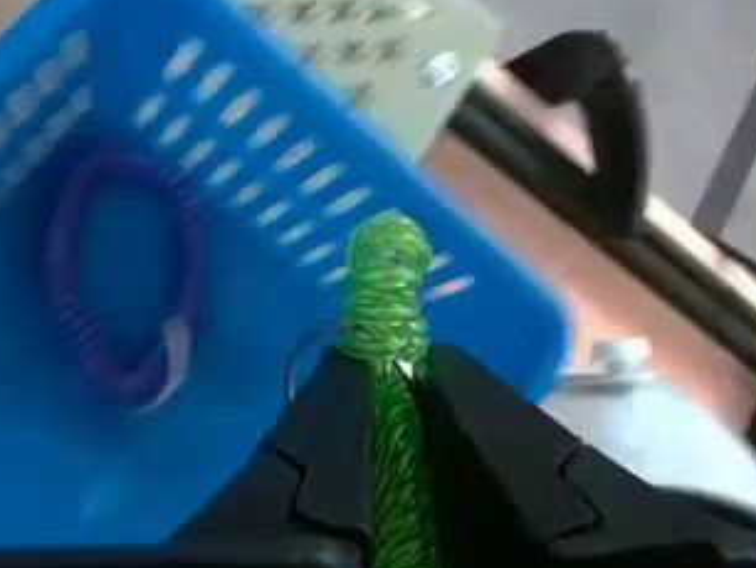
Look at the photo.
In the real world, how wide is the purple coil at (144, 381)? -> Roughly 32 millimeters
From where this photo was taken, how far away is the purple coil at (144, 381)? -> Roughly 169 millimeters
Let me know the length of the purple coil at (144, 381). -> Roughly 53 millimeters
